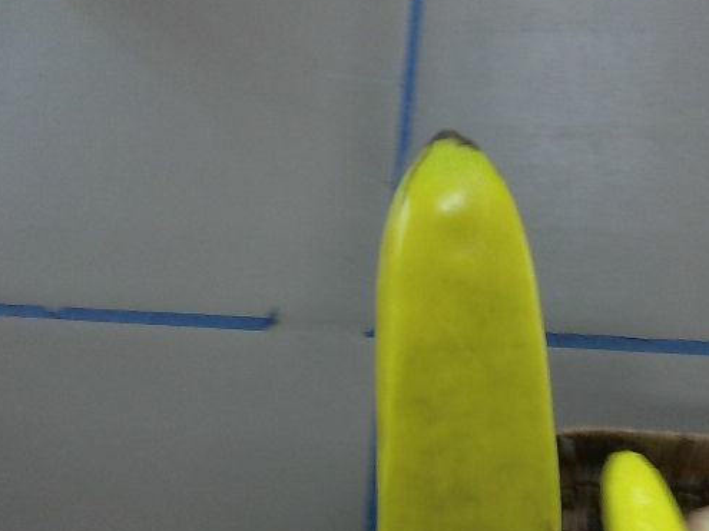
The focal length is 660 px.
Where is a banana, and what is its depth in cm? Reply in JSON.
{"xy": [469, 487], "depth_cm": 12.1}
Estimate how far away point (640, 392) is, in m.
0.44
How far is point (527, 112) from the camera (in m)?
0.50
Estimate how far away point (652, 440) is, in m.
0.38
